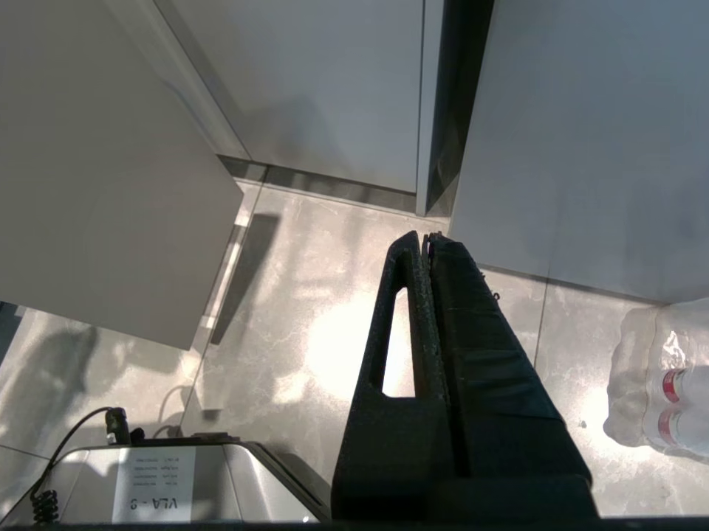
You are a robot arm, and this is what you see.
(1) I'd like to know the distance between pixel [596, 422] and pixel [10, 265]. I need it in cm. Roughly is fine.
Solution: 82 centimetres
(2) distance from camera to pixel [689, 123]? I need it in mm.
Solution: 369 millimetres
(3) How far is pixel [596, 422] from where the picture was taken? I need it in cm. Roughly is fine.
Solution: 76 centimetres
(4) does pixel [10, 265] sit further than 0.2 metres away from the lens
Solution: yes
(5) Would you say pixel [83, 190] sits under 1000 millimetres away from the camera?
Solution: yes
